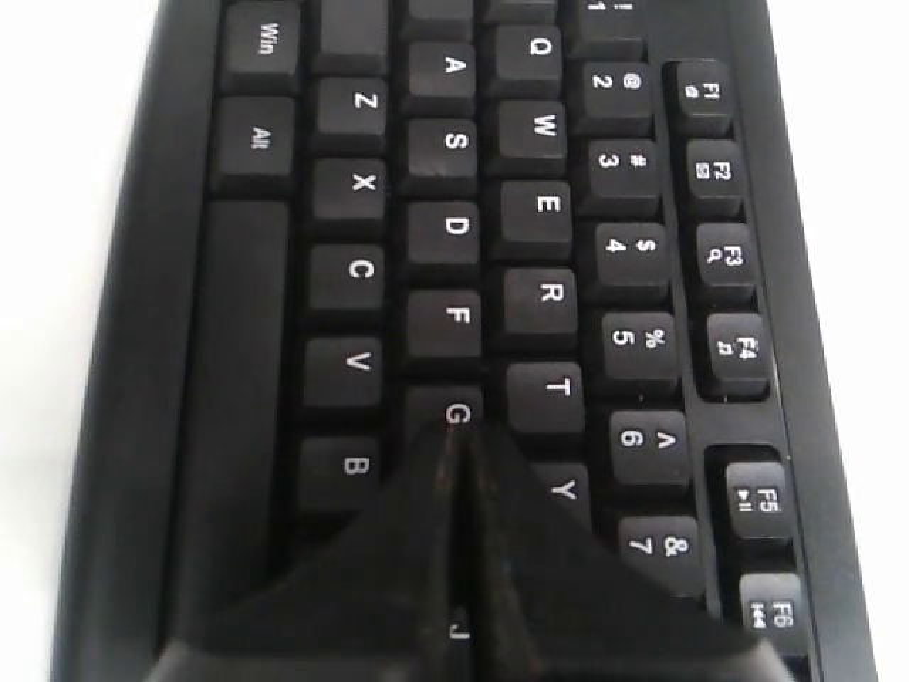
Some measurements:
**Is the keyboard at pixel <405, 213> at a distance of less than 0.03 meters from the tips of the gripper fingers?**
No.

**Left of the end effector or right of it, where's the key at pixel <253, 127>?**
Looks like left.

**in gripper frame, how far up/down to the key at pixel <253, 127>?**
Move 0.058 meters up.

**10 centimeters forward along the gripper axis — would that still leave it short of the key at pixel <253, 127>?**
No.

